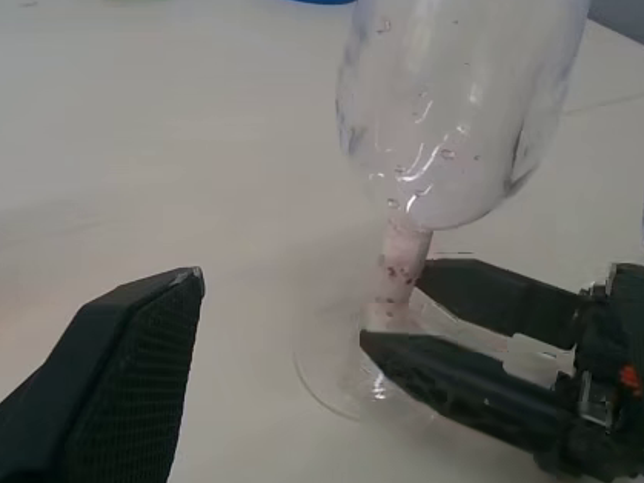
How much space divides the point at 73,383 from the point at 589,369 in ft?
0.52

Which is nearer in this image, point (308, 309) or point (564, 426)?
point (564, 426)

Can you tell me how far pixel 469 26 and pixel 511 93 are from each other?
21mm

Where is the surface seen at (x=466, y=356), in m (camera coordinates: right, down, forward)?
(0.049, 0.039, 0.203)

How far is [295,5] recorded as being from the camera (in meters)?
0.59

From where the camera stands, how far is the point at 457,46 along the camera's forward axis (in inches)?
5.95

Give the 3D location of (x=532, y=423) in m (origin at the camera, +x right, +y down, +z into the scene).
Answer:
(0.064, 0.056, 0.182)

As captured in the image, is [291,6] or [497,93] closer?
[497,93]

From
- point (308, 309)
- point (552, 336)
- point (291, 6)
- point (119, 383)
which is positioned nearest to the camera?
point (119, 383)

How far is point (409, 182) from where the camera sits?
0.569 ft

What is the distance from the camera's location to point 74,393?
0.07 m

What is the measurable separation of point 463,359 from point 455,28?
0.11 meters

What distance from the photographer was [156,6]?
0.53m

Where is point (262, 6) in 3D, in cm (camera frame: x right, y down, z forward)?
(-5.6, -22.2, 57.5)

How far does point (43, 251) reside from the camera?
283mm

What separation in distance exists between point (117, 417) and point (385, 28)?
12.4 centimetres

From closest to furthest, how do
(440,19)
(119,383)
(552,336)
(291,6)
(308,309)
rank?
(119,383)
(440,19)
(552,336)
(308,309)
(291,6)

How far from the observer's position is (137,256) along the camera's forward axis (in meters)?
0.29

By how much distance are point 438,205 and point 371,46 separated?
1.90 inches

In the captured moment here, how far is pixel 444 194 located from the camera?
17.1 cm

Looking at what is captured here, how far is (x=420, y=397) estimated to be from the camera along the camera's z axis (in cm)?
20.8

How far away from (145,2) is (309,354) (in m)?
0.41

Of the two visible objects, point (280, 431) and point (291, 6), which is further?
point (291, 6)
